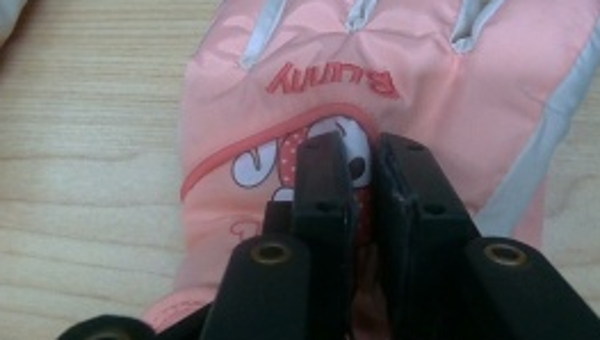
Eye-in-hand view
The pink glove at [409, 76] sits 4.6 in from the camera.
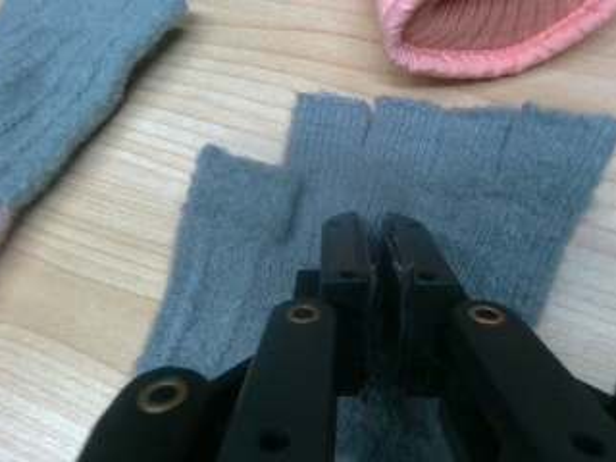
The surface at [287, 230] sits 3.9 in from the camera.
